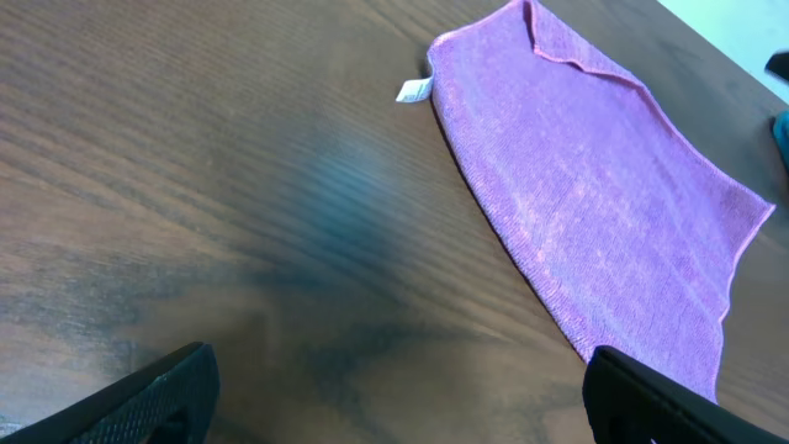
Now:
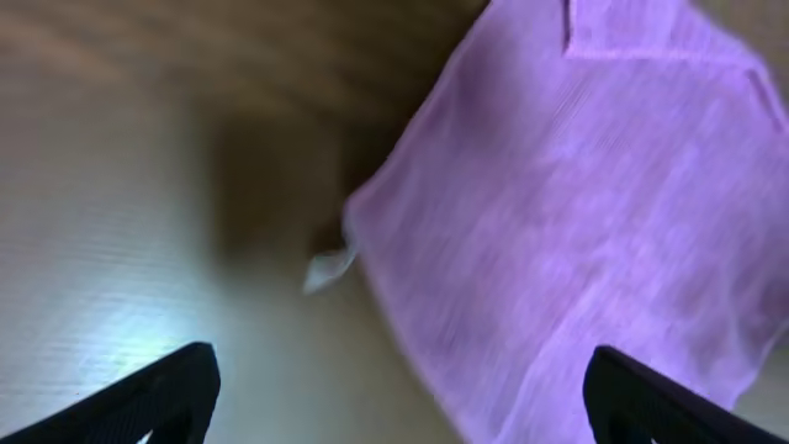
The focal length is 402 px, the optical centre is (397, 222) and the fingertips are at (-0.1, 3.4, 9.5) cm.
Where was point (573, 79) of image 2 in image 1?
[540, 67]
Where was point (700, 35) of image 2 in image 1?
[605, 61]
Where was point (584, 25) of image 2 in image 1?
[541, 40]
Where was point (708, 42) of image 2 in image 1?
[610, 66]
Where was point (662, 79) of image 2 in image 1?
[590, 85]
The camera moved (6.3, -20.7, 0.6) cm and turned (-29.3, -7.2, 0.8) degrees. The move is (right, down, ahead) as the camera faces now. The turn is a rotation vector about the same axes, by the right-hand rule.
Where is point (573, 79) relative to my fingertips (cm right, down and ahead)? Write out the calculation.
In image 1: (540, 67)
Lens distortion: small
Corrected for the turn = (540, 67) rotated by (29.3, 7.2, -0.8) degrees = (684, -298)
Shift in y = -298 - 79 = -377 px
Pixels from centre = -298 - 222 = -520 px
Depth = (focal length × move down - pixels from centre × move ahead) / shift = (402 × (-20.7) - (-520) × 0.6) / (-377) = (-8321.4 - (-312)) / (-377) = -8009.4 / (-377) = 21.2 cm
Right of the camera = (x - centre x) × depth / focal length = (573 - 397) × 21.2 / 402 = 9.3 cm
Down from the camera = (y - centre y) × depth / focal length = (79 - 222) × 21.2 / 402 = -7.5 cm
From the fingertips = (right, down, depth) - fingertips = (9.3, -7.5, 21.2) - (-0.1, 3.4, 9.5) = (9.4, -10.9, 11.7) cm
Is that point where the fingertips would close? no
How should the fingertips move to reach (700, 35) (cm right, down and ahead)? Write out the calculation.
In image 1: (605, 61)
Lens distortion: small
Corrected for the turn = (605, 61) rotated by (29.3, 7.2, -0.8) degrees = (803, -328)
Shift in y = -328 - 35 = -363 px
Pixels from centre = -328 - 222 = -550 px
Depth = (focal length × move down - pixels from centre × move ahead) / shift = (402 × (-20.7) - (-550) × 0.6) / (-363) = (-8321.4 - (-330)) / (-363) = -7991.4 / (-363) = 22.0 cm
Right of the camera ≈ 16.8 cm
Down from the camera ≈ -10.4 cm
From the fingertips = (right, down, depth) - fingertips = (16.8, -10.4, 22.0) - (-0.1, 3.4, 9.5) = (16.9, -13.8, 12.5) cm
Is that point where the fingertips would close? no
